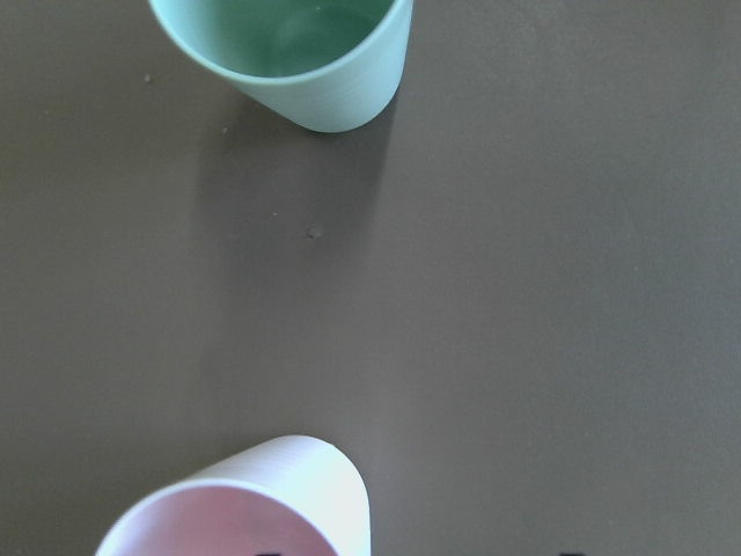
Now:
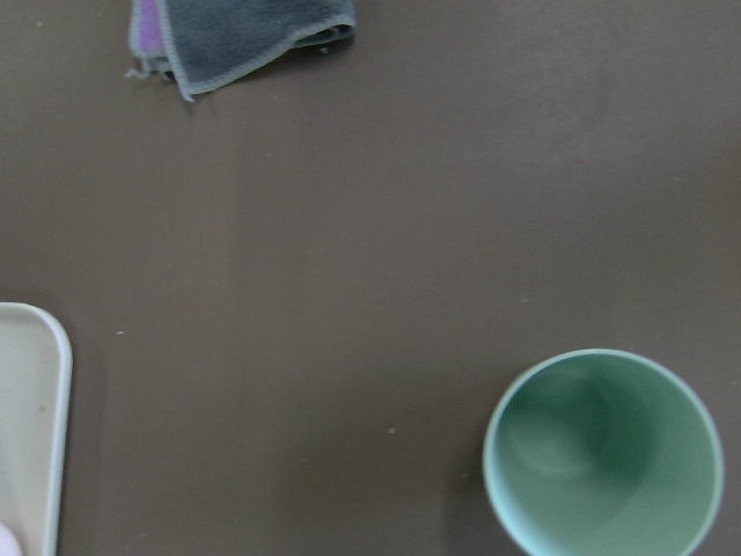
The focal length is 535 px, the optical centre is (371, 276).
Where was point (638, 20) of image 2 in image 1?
out of view
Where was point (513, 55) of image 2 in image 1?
out of view
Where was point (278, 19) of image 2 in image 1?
out of view
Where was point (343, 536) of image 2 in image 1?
[77, 199]
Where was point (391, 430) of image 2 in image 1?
[144, 79]
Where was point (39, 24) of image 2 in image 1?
out of view
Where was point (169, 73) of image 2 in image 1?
out of view
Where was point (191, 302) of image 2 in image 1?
out of view
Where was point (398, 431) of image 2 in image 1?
[152, 80]
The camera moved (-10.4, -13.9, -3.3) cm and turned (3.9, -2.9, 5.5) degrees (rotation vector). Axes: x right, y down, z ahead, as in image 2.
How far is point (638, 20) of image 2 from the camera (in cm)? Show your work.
Same point in image 1: out of view, so can't triangulate
Depth ~ 26.9 cm
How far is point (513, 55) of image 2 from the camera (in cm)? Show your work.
Same point in image 1: out of view, so can't triangulate
Depth ~ 27.9 cm
